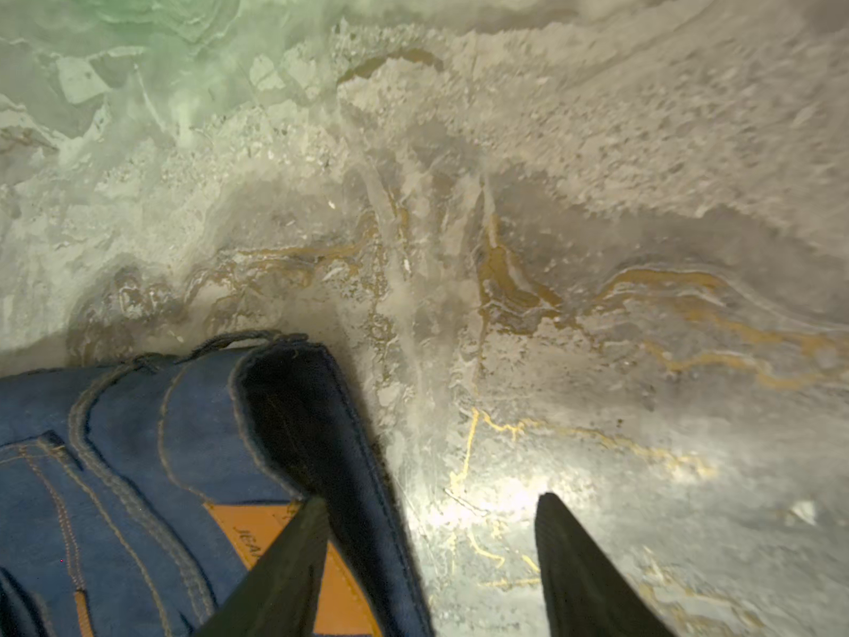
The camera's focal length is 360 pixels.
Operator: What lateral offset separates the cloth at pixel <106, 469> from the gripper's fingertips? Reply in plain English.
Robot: Seen from the wrist camera, the cloth at pixel <106, 469> is offset from the fingertips by 5.0 inches to the left.
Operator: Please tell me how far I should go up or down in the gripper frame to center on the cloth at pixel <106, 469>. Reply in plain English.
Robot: The TCP, moving up or down in the gripper's frame to center on the cloth at pixel <106, 469>, needs to go 1.2 inches down.
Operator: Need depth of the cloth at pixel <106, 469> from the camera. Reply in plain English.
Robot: The distance from the camera to the cloth at pixel <106, 469> comes out to 5.7 inches.
